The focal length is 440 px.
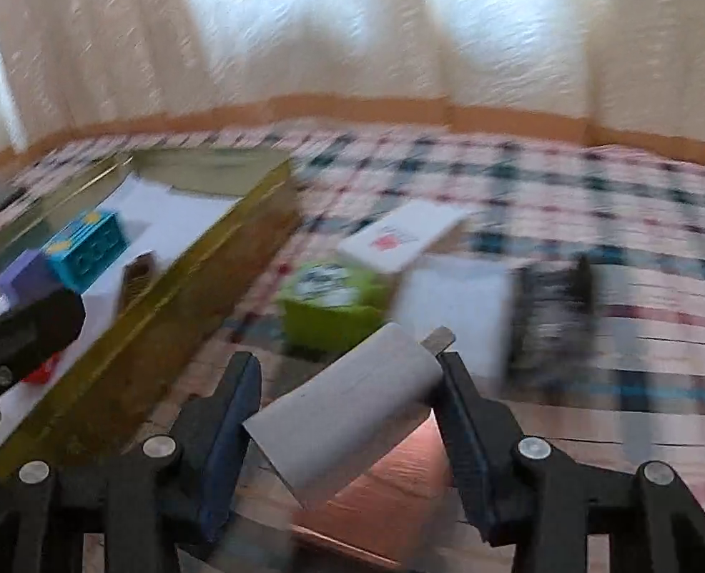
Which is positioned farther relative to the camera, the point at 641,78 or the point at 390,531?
the point at 641,78

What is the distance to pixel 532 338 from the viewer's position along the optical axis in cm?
17.8

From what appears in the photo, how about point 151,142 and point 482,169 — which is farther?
point 151,142

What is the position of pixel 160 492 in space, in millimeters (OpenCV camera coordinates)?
(-33, 36, 65)

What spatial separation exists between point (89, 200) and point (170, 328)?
22.4cm

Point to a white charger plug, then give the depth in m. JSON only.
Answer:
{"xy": [353, 408], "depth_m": 0.096}

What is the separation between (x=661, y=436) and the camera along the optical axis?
153 mm

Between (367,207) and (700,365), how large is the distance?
0.832ft

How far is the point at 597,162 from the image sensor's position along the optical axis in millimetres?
359

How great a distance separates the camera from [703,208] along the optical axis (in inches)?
11.18

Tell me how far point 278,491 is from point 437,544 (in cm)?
6.5

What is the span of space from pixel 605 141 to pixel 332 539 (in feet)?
1.41

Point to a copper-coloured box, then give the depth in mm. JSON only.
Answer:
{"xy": [382, 501], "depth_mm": 140}

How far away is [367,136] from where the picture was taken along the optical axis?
446 millimetres

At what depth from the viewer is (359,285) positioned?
0.690 feet

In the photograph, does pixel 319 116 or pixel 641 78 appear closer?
pixel 641 78

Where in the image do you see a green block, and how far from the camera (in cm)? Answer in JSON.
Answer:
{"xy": [332, 300], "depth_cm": 20.3}

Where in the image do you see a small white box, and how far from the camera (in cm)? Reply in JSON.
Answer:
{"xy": [403, 236], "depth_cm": 24.8}

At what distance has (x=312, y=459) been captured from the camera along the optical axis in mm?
89

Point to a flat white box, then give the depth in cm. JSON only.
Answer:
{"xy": [453, 307], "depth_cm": 20.4}

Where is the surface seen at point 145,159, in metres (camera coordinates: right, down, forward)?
(-0.195, -0.116, 0.368)

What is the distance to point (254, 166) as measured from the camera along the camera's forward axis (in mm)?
322
